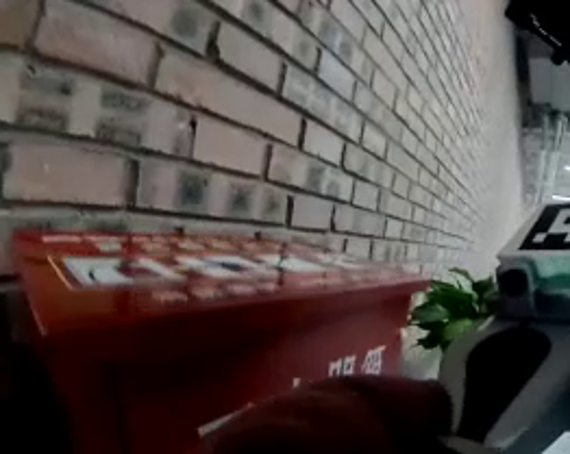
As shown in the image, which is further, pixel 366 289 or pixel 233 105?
pixel 233 105

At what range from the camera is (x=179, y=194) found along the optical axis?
387mm

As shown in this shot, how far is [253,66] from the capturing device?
0.435m

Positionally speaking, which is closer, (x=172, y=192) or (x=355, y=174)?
(x=172, y=192)

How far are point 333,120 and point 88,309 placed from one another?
0.531m

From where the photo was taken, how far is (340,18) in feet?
1.801

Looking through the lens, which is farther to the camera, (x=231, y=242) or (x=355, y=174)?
(x=355, y=174)

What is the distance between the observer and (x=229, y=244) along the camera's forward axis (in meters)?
0.360

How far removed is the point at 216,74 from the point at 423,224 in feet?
2.845

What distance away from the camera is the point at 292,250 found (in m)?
0.399

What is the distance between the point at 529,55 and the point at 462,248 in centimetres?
229.1

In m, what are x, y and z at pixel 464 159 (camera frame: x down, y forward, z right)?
(-0.342, 1.383, 0.814)

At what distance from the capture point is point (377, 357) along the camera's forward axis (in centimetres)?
31.9

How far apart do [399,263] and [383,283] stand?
67.9 centimetres

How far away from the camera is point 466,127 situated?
133.0cm

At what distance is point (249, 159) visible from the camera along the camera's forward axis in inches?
17.98

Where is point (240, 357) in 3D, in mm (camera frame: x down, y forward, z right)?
(75, 185, -28)
